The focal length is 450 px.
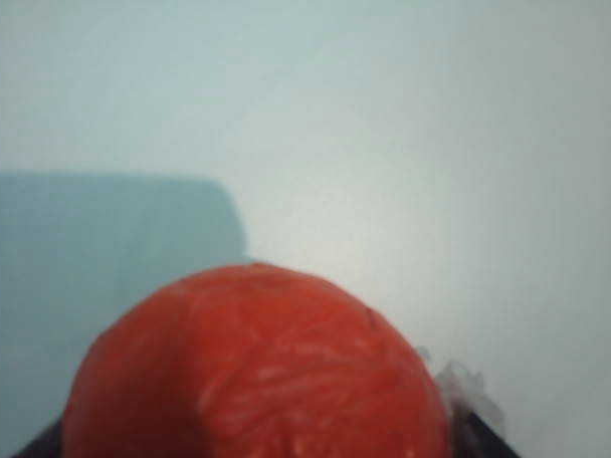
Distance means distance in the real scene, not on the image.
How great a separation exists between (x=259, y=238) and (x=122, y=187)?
1.57 inches

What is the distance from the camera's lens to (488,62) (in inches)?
5.53

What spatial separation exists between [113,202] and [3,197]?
0.028 meters

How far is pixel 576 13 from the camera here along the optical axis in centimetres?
14.4

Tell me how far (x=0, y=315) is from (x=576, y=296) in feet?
0.544

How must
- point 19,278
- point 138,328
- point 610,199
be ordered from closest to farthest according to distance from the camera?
point 138,328, point 19,278, point 610,199

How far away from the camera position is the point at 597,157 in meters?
0.143

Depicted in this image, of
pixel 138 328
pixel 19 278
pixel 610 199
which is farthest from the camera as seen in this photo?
pixel 610 199

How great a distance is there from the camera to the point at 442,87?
0.138 metres

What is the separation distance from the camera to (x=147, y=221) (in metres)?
0.127

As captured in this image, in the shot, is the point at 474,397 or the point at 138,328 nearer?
the point at 138,328

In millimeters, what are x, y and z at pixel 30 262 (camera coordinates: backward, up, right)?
(-123, -9, -73)

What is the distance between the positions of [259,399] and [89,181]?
8.6 centimetres

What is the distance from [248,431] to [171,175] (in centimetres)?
8.2

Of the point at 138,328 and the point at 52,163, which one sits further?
the point at 52,163

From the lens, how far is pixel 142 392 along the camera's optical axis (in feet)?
0.231

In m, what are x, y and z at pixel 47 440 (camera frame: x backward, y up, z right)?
(-0.083, -0.038, -0.046)

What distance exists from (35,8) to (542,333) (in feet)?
0.568

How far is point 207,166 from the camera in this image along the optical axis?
0.425 ft

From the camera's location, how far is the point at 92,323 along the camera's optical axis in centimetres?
12.4

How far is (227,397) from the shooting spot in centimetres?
6.7

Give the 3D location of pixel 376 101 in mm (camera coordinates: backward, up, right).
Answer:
(-136, 38, 21)

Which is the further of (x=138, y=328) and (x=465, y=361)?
(x=465, y=361)
